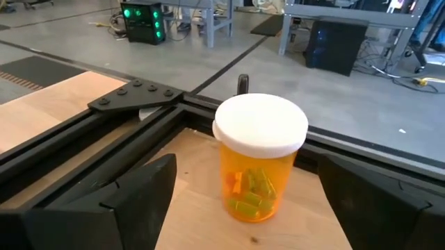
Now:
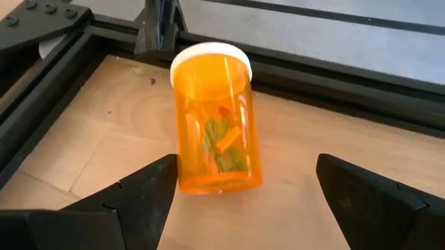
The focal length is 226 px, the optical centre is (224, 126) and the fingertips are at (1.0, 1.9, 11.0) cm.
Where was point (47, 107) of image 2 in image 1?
[137, 158]
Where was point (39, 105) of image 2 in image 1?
[134, 154]
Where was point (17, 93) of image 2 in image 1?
[117, 142]
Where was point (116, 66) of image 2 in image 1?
[193, 137]
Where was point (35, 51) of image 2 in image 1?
[135, 115]
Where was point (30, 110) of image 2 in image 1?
[127, 157]
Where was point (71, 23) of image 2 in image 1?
[169, 99]
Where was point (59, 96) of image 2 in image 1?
[146, 152]
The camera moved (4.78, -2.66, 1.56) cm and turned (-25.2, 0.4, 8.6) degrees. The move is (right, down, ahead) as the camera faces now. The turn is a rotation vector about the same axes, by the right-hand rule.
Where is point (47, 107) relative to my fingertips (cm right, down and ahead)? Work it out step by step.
Same point in image 1: (137, 158)
Lens distortion: small
With the camera's turn undone = (137, 158) rotated by (25.2, -0.4, -8.6) degrees = (131, 70)
Shift in x = 131 - 47 = 84 px
Pixels from centre = 131 - 224 = -93 px
Depth = (focal length · move right - pixels from centre · move ahead) / shift = (226 · 4.78 - (-93) · 1.56) / 84 = (1080.28 - (-145.08)) / 84 = 1225.36 / 84 = 14.6 cm
Right of the camera = (x - centre x) · depth / focal length = (47 - 224) · 14.6 / 226 = -11.4 cm
Down from the camera = (y - centre y) · depth / focal length = (107 - 126) · 14.6 / 226 = -1.2 cm
Offset = (right, down, depth) - fingertips = (-11.4, -1.2, 14.6) - (1.0, 1.9, 11.0) = (-12.4, -3.1, 3.6) cm
Between the fingers? no
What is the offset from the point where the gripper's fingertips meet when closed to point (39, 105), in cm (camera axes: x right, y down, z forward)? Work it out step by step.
Same point in image 1: (134, 154)
Lens distortion: small
With the camera's turn undone = (134, 154) rotated by (25.2, -0.4, -8.6) degrees = (127, 67)
Shift in x = 127 - 39 = 88 px
Pixels from centre = 127 - 224 = -97 px
Depth = (focal length · move right - pixels from centre · move ahead) / shift = (226 · 4.78 - (-97) · 1.56) / 88 = (1080.28 - (-151.32)) / 88 = 1231.6 / 88 = 14.0 cm
Right of the camera ≈ -11.6 cm
Down from the camera ≈ -1.4 cm
Offset = (right, down, depth) - fingertips = (-11.6, -1.4, 14.0) - (1.0, 1.9, 11.0) = (-12.6, -3.3, 3.0) cm
Between the fingers? no
